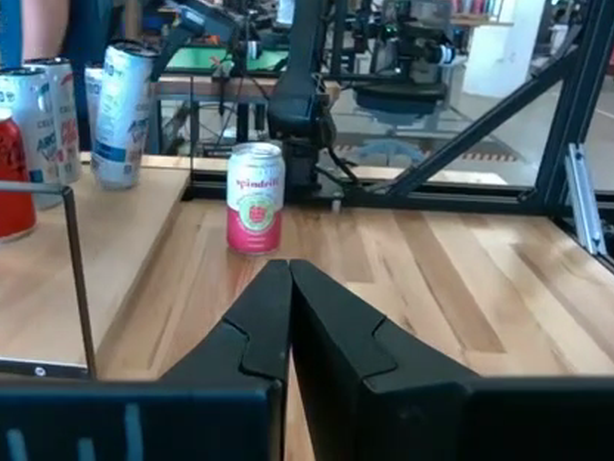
What's the end-to-end length of the pink aluminium can at (254,167)? [centimetres]
=> 12.7
Could a parallel gripper set to 10 cm close around the pink aluminium can at (254,167)? (Y/N)
=> Y
How far away does the pink aluminium can at (254,167) sit from the point where this was shot? [centimetres]
=> 52.1
